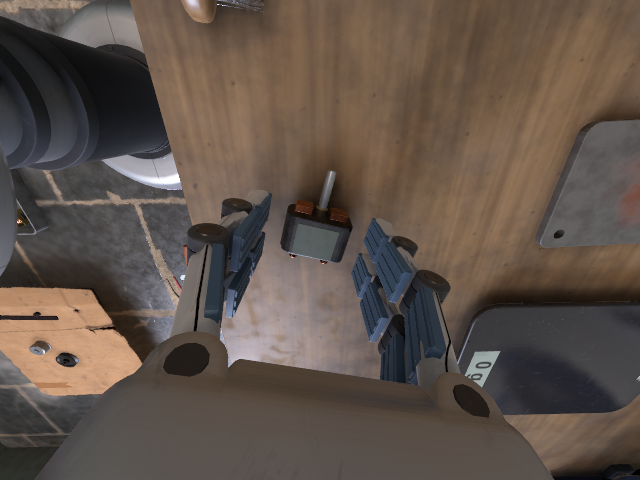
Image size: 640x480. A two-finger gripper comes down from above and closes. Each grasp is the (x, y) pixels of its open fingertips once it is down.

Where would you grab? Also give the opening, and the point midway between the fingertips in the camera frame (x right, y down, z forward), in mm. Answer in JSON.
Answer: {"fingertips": [[274, 196], [366, 221]], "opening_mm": 68, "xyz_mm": [1, -22, 169]}

